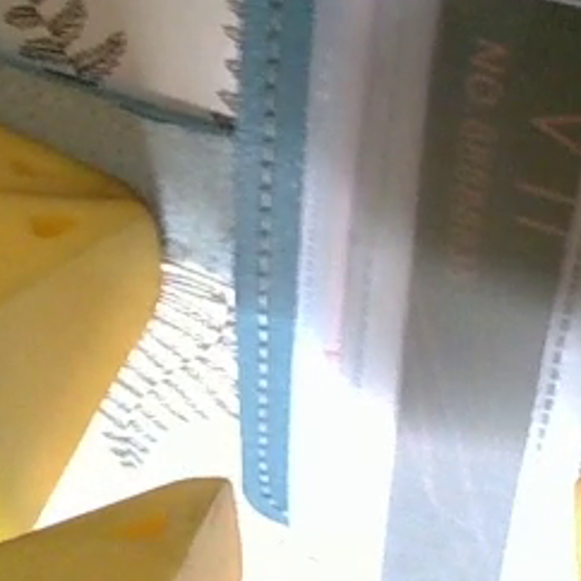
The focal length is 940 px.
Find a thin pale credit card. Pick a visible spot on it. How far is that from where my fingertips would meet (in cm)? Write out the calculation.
Where the fingertips would meet: at (415, 514), depth ≈ 9.3 cm
Thin pale credit card: at (517, 75), depth ≈ 7.8 cm
Forward = object depth - fingertip depth = 7.8 - 9.3 = -1.5 cm
Right of the fingertips ≈ 0.8 cm
Down from the fingertips ≈ -4.2 cm
Total distance = √(forward² + right² + down²) = √((-1.5)² + 0.8² + (-4.2)²) = 4.5 cm
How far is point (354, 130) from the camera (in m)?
0.090
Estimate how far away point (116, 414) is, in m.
0.146
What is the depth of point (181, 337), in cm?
12.8
